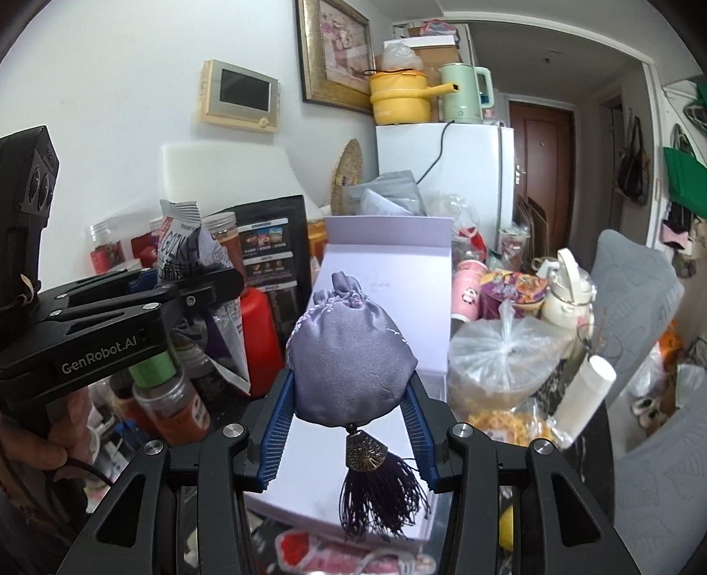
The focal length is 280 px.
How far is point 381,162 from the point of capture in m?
0.992

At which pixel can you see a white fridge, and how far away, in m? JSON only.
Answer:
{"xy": [459, 173], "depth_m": 0.874}

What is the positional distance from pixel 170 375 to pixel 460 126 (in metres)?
1.035

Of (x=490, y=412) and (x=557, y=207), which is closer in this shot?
(x=490, y=412)

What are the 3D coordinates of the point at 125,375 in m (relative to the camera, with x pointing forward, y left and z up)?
(0.285, 0.323, -0.119)

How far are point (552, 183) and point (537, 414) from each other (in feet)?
12.301

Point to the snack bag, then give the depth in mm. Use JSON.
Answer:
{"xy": [190, 259], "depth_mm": 124}

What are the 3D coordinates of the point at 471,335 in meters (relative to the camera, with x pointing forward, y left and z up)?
(0.350, -0.158, -0.063)

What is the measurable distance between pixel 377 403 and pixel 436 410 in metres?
0.027

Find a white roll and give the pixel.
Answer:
(582, 401)

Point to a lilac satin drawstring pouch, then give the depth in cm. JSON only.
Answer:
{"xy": [350, 355], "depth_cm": 11.2}

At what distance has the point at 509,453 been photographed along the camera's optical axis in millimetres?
64

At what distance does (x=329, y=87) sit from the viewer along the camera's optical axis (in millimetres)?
705

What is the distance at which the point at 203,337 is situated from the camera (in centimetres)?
14.5

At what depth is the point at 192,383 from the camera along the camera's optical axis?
33.2 centimetres

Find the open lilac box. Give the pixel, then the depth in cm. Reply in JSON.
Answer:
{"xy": [386, 273], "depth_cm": 45.4}

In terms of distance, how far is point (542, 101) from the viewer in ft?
7.491

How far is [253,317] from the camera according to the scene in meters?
0.358

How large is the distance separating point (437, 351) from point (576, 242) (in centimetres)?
362.4

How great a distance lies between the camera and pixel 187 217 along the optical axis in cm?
12.0

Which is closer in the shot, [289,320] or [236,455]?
[236,455]

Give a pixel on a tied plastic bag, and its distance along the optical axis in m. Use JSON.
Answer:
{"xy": [500, 355], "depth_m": 0.306}

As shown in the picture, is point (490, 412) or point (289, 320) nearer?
point (490, 412)
